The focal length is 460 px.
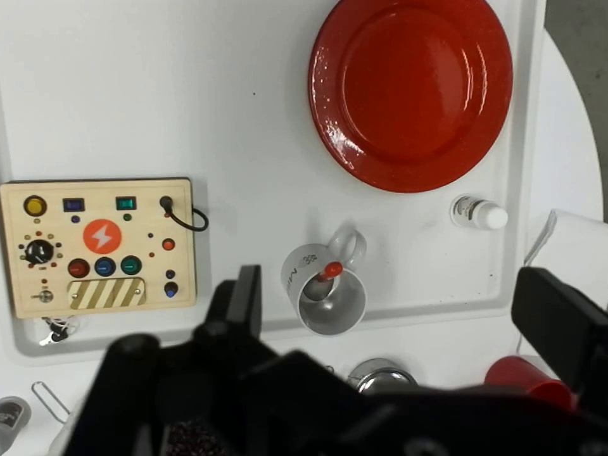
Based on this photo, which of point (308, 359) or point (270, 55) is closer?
point (308, 359)

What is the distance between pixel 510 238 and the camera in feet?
2.090

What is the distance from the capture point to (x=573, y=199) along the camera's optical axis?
0.656 metres

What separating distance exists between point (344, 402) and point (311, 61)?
0.495 m

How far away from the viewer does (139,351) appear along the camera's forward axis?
0.101 meters

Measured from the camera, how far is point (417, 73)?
56.2 centimetres

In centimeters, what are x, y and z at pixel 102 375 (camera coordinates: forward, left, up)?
(9.5, 4.1, -3.0)

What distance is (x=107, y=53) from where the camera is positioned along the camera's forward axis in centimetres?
49.5

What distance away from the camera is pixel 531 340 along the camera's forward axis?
151 millimetres

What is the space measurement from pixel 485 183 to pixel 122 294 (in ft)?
1.550

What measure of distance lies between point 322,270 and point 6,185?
1.110 ft

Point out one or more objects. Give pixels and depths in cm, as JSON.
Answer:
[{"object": "wooden button board", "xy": [98, 247], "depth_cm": 50.3}, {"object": "red plate", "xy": [408, 83], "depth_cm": 56.3}, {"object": "Mila mug", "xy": [299, 272], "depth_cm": 52.2}]

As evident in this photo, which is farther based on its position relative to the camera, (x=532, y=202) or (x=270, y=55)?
(x=532, y=202)

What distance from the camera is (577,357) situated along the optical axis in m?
0.130

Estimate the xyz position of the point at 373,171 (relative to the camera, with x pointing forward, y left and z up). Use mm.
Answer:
(566, -85, 68)

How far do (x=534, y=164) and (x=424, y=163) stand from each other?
17.0cm

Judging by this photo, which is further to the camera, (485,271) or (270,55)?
(485,271)

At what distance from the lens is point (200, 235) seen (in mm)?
552
